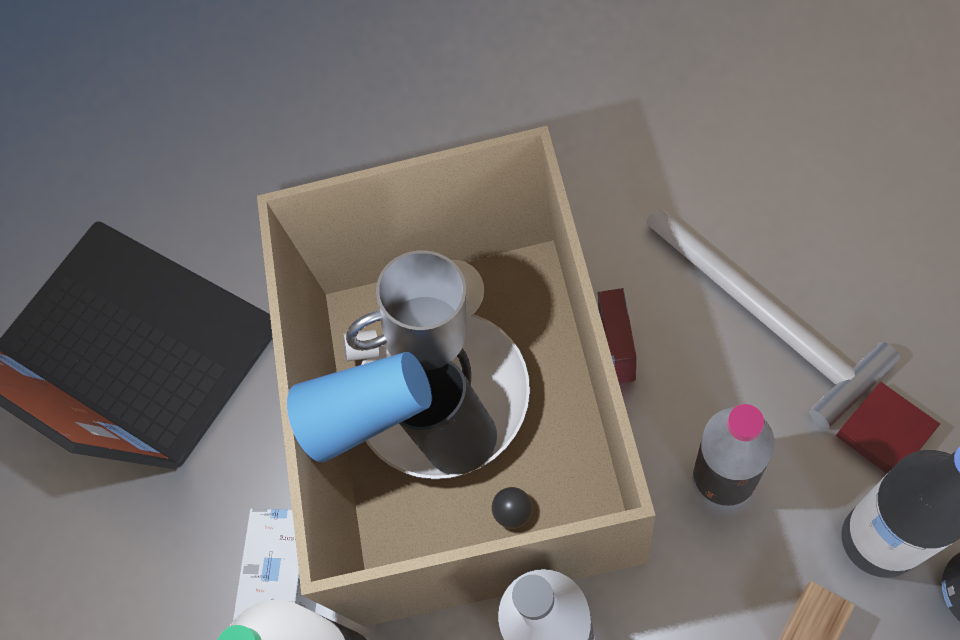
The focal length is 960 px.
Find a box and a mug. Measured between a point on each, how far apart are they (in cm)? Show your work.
Box: at (887, 428), depth ≈ 98.9 cm
Mug: at (461, 429), depth ≈ 93.2 cm
Offset across the image ≈ 43.7 cm
Depth offset = 98.9 − 93.2 = 5.7 cm
Total distance = √(offset across the image² + depth offset²) = √(43.7² + 5.7²) = 44.1 cm
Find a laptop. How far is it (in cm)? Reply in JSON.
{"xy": [127, 353], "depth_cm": 115.2}
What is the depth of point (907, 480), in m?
0.784
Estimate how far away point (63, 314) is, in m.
1.186
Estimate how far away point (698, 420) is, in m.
1.040
